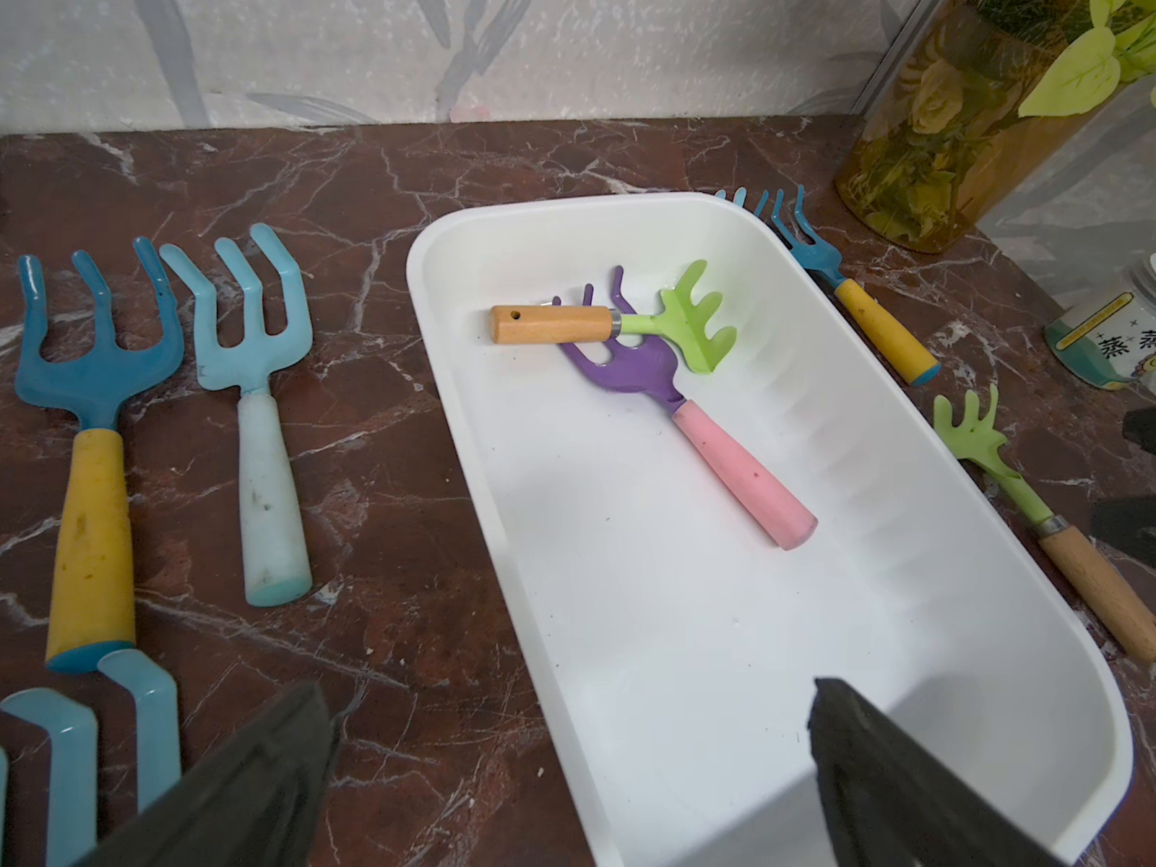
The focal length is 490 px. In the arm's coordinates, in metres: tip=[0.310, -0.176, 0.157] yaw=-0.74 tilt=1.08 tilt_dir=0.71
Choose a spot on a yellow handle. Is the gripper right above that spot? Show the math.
Yellow handle: at (899, 347)
Where the gripper would land: (496, 748)
Gap right in the image: about 0.304 m
Gap up in the image: about 0.260 m
Image right, in the arm's axes = (cos(yaw), sin(yaw)) = (cos(-0.74), sin(-0.74)) = (0.738, -0.674)
Image up, in the arm's axes = (-sin(yaw), cos(yaw)) = (0.674, 0.738)
Move = gap right * image right + gap up * image up = 0.304 * (0.738, -0.674) + 0.260 * (0.674, 0.738) = (0.400, -0.013) m
Target = tip + move = (0.310, -0.176) + (0.400, -0.013) = (0.710, -0.189) m
Length of the move = sqrt(0.400^2 + (-0.013)^2) = 0.400 m
Lined up (within 0.02 m)? 0.400 >= 0.02, so no
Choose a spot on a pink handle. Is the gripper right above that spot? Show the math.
Pink handle: at (789, 522)
Where the gripper would land: (496, 748)
Gap right in the image: about 0.155 m
Gap up in the image: about 0.102 m
Image right, in the arm's axes = (cos(yaw), sin(yaw)) = (cos(-0.74), sin(-0.74)) = (0.738, -0.674)
Image up, in the arm's axes = (-sin(yaw), cos(yaw)) = (0.674, 0.738)
Move = gap right * image right + gap up * image up = 0.155 * (0.738, -0.674) + 0.102 * (0.674, 0.738) = (0.183, -0.029) m
Target = tip + move = (0.310, -0.176) + (0.183, -0.029) = (0.493, -0.205) m
Length of the move = sqrt(0.183^2 + (-0.029)^2) = 0.185 m
Lined up (within 0.02 m)? 0.185 >= 0.02, so no
